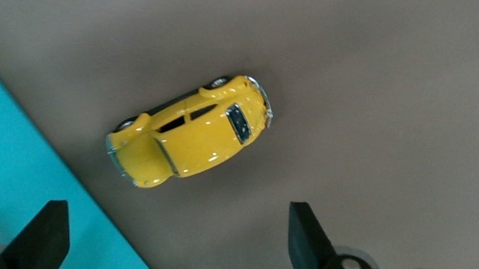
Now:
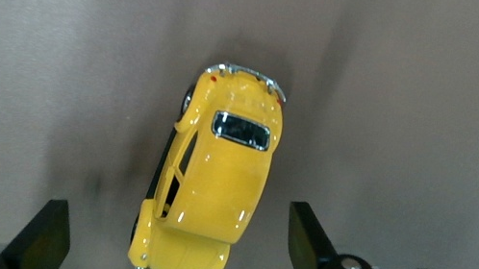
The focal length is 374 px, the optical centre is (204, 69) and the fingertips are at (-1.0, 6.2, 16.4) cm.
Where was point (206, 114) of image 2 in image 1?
[228, 99]
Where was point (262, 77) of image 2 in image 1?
[267, 103]
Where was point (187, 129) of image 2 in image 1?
[208, 97]
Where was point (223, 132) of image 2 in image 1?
[229, 114]
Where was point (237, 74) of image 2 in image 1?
[257, 91]
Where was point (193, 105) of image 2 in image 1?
[223, 88]
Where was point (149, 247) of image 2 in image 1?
[130, 140]
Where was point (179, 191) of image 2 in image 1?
[180, 127]
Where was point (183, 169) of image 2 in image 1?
[192, 117]
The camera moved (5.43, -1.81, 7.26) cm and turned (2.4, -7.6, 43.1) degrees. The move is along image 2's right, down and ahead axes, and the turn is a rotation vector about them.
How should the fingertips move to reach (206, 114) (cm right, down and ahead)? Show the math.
Same point in image 1: (228, 99)
Lens distortion: small
Without the rotation = (228, 99) rotated by (-2.4, 7.6, -43.1) degrees = (294, 71)
Parallax in x = 294 - 206 = 88 px
Pixels from centre = 294 - 204 = 90 px
Depth = (focal length × move right - pixels from centre × move ahead) / parallax = (374 × 5.43 - 90 × 7.26) / 88 = (2030.82 - 653.4) / 88 = 1377.42 / 88 = 15.7 cm
Right of the camera = (x - centre x) × depth / focal length = (206 - 204) × 15.7 / 374 = 0.1 cm
Down from the camera = (y - centre y) × depth / focal length = (114 - 69) × 15.7 / 374 = 1.9 cm
From the fingertips = (right, down, depth) - fingertips = (0.1, 1.9, 15.7) - (-1.0, 6.2, 16.4) = (1.1, -4.3, -0.7) cm
If I closed now, would that point be between the fingertips? no
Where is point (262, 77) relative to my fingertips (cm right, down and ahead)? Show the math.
Same point in image 1: (267, 103)
Lens distortion: small
Without the rotation = (267, 103) rotated by (-2.4, 7.6, -43.1) degrees = (327, 46)
Parallax in x = 327 - 262 = 65 px
Pixels from centre = 327 - 204 = 123 px
Depth = (focal length × move right - pixels from centre × move ahead) / parallax = (374 × 5.43 - 123 × 7.26) / 65 = (2030.82 - 892.98) / 65 = 1137.84 / 65 = 17.5 cm
Right of the camera = (x - centre x) × depth / focal length = (262 - 204) × 17.5 / 374 = 2.7 cm
Down from the camera = (y - centre y) × depth / focal length = (77 - 69) × 17.5 / 374 = 0.4 cm
From the fingertips = (right, down, depth) - fingertips = (2.7, 0.4, 17.5) - (-1.0, 6.2, 16.4) = (3.7, -5.8, 1.1) cm
If I closed now, would that point be between the fingertips? no
